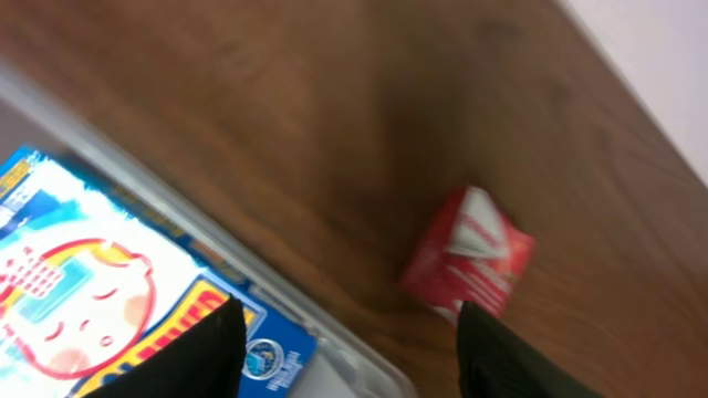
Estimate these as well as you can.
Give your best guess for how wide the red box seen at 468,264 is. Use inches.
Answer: 2.9 inches
